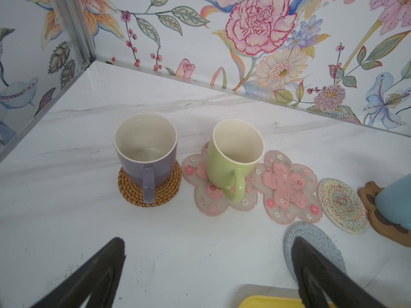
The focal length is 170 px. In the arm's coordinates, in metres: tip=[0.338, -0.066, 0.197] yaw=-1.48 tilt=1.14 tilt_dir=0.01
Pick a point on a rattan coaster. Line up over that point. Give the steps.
Rattan coaster: at (167, 192)
Going straight down, the gripper lands at: (181, 277)
Gap right in the picture: about -0.034 m
Gap up in the picture: about 0.114 m
Picture right, in the arm's axes = (cos(yaw), sin(yaw)) = (cos(-1.48), sin(-1.48)) = (0.091, -0.996)
Picture up, in the arm's axes = (-sin(yaw), cos(yaw)) = (0.996, 0.091)
Move = gap right * picture right + gap up * picture up = -0.034 * (0.091, -0.996) + 0.114 * (0.996, 0.091) = (0.110, 0.044) m
New position = tip + move = (0.338, -0.066) + (0.110, 0.044) = (0.448, -0.022) m
Distance to move = sqrt(0.110^2 + 0.044^2) = 0.118 m
Lined up before moving (within 0.02 m)? 0.118 >= 0.02, so no
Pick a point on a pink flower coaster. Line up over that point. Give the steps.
Pink flower coaster: at (205, 203)
Going straight down, the gripper lands at: (181, 277)
Gap right in the picture: about 0.032 m
Gap up in the picture: about 0.099 m
Picture right, in the arm's axes = (cos(yaw), sin(yaw)) = (cos(-1.48), sin(-1.48)) = (0.091, -0.996)
Picture up, in the arm's axes = (-sin(yaw), cos(yaw)) = (0.996, 0.091)
Move = gap right * picture right + gap up * picture up = 0.032 * (0.091, -0.996) + 0.099 * (0.996, 0.091) = (0.102, -0.023) m
New position = tip + move = (0.338, -0.066) + (0.102, -0.023) = (0.440, -0.089) m
Distance to move = sqrt(0.102^2 + (-0.023)^2) = 0.105 m
Lined up before moving (within 0.02 m)? 0.105 >= 0.02, so no
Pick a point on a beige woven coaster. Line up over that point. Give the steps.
Beige woven coaster: at (343, 205)
Going straight down, the gripper lands at: (181, 277)
Gap right in the picture: about 0.319 m
Gap up in the picture: about 0.113 m
Picture right, in the arm's axes = (cos(yaw), sin(yaw)) = (cos(-1.48), sin(-1.48)) = (0.091, -0.996)
Picture up, in the arm's axes = (-sin(yaw), cos(yaw)) = (0.996, 0.091)
Move = gap right * picture right + gap up * picture up = 0.319 * (0.091, -0.996) + 0.113 * (0.996, 0.091) = (0.142, -0.307) m
New position = tip + move = (0.338, -0.066) + (0.142, -0.307) = (0.480, -0.373) m
Distance to move = sqrt(0.142^2 + (-0.307)^2) = 0.338 m
Lined up before moving (within 0.02 m)? 0.338 >= 0.02, so no
